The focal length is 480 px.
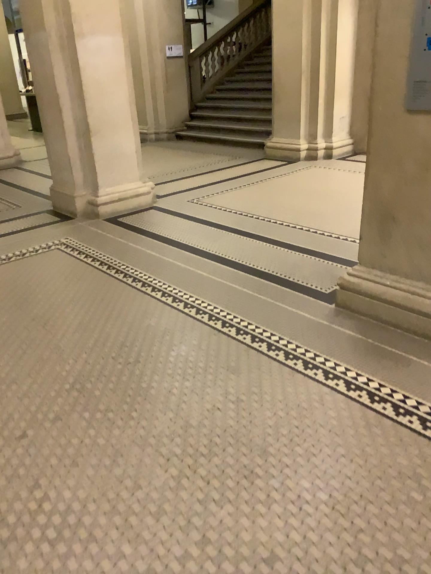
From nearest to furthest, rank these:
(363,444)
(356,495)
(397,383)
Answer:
(356,495), (363,444), (397,383)

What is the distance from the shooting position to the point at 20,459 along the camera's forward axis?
6.47 feet

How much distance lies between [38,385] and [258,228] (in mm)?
2654

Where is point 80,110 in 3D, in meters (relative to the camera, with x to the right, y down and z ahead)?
(-1.35, -1.72, 4.82)

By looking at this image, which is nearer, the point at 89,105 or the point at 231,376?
the point at 231,376

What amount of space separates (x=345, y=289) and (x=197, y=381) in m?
1.14

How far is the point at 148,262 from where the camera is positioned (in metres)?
3.90

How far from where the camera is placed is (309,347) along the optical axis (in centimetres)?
262

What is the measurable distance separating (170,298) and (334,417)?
1.50m

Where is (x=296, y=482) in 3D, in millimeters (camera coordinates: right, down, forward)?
(307, 756, 1792)

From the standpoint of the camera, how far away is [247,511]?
1.69 meters

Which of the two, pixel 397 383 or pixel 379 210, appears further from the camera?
pixel 379 210

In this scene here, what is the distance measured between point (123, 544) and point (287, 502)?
58cm

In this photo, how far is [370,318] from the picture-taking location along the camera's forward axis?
9.43ft

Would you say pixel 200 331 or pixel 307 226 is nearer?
pixel 200 331

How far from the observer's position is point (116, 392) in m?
2.36

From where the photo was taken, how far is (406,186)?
251 centimetres

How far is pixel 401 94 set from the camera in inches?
93.6

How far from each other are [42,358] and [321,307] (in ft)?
5.55

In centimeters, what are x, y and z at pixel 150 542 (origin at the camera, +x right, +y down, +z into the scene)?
(-21, 87, 159)

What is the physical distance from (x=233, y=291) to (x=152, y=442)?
4.81 ft

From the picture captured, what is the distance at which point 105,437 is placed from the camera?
2.07m

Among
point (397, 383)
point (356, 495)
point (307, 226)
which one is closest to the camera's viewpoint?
point (356, 495)
